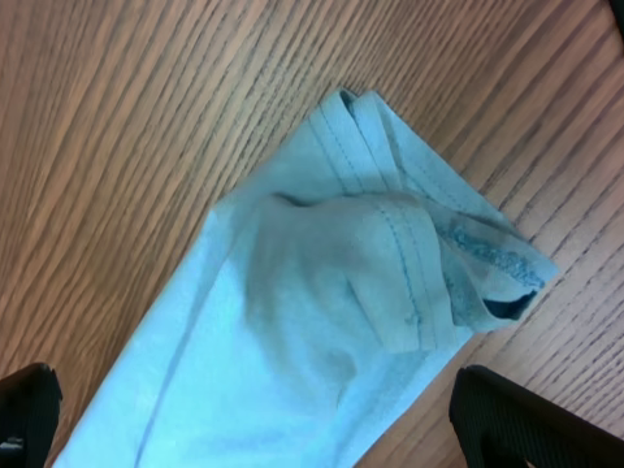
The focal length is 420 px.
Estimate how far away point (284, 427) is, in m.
0.233
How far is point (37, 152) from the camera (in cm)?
22.8
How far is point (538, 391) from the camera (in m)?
0.204
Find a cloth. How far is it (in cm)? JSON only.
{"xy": [355, 261], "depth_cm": 15.9}
